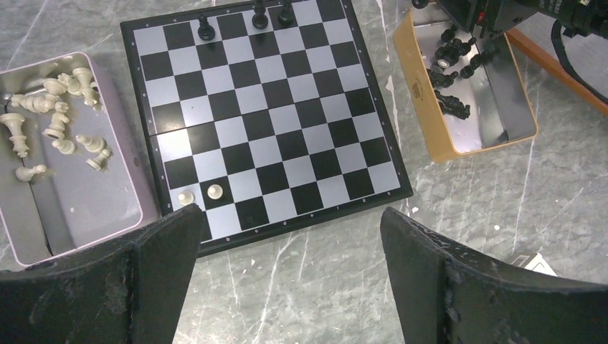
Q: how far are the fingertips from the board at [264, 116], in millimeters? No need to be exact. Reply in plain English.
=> The gap from the gripper tips to the board at [264, 116] is around 230mm.
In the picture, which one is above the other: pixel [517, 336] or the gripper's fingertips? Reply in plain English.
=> The gripper's fingertips appear above pixel [517, 336] in the picture.
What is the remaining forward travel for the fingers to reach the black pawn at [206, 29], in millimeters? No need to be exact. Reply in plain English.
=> The remaining forward travel before the fingers are even with the black pawn at [206, 29] is 273mm.
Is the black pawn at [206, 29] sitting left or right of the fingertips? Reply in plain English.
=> To grasp the black pawn at [206, 29], the jaws have to slide left.
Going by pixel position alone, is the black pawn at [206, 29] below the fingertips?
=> No.
